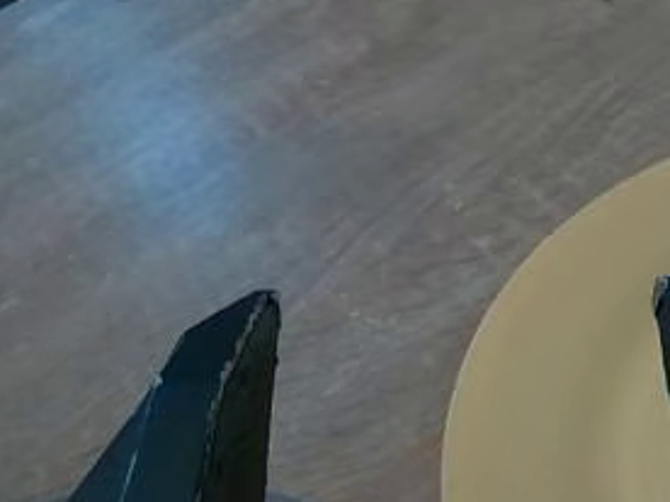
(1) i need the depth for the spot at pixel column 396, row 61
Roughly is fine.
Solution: Roughly 14 inches.
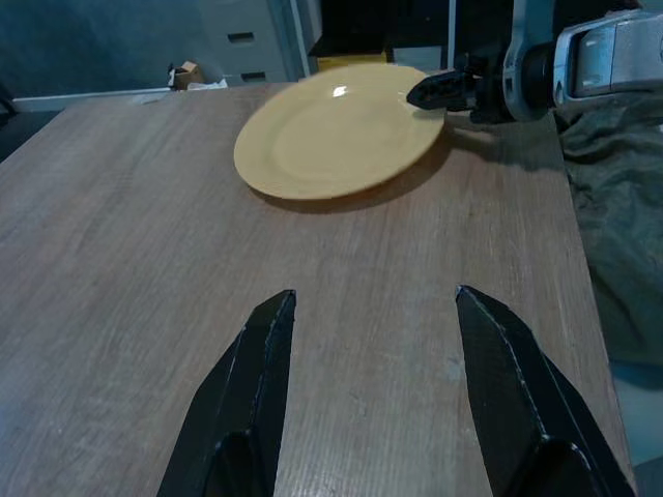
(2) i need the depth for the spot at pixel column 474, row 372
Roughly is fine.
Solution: Roughly 4 inches.
